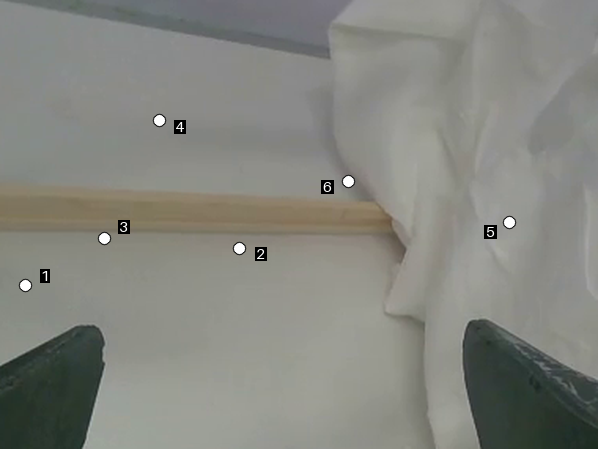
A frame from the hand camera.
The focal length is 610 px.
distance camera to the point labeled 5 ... 44.8 cm
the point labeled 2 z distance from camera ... 55.0 cm
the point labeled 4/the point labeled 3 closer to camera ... The point labeled 3
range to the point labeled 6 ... 66.3 cm
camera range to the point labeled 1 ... 44.3 cm
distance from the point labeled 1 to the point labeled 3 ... 7.2 cm
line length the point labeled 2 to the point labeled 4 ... 14.5 cm
